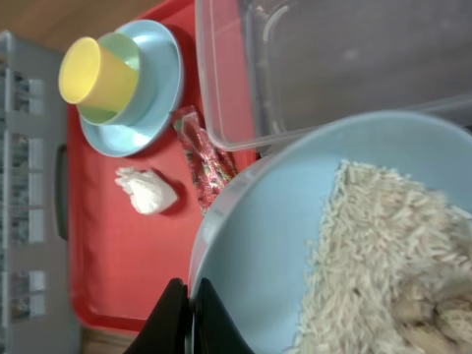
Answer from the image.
### Figure out whether the cup seen at <97, 78> or the light-blue bowl seen at <264, 216> is nearer the camera. Answer in a sentence.
The light-blue bowl is nearer the lens.

### Determine the physical width of the cup seen at <97, 78>. Answer in a sentence.
It measures about 90 mm.

### how far apart the light-blue bowl seen at <264, 216> and the cup seen at <97, 78>
Answer in a sentence.
My estimate is 284 mm.

